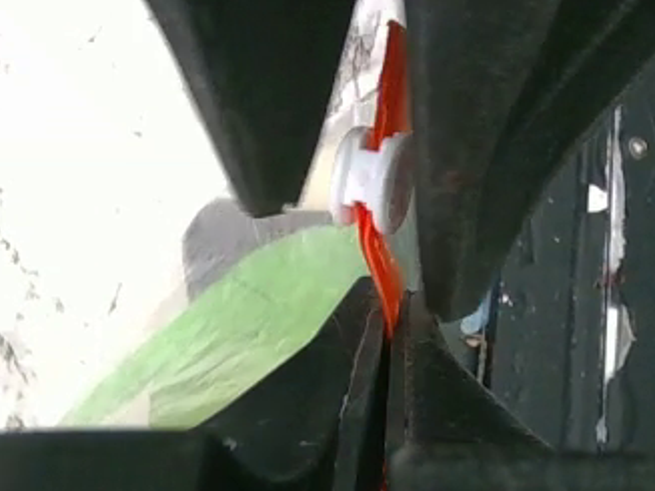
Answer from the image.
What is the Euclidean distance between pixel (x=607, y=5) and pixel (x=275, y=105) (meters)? About 0.055m.
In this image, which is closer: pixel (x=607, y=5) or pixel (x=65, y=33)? Pixel (x=607, y=5).
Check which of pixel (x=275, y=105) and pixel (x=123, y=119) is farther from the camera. Pixel (x=123, y=119).
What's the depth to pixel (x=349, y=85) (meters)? About 0.409m.
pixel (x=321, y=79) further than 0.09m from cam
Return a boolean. True
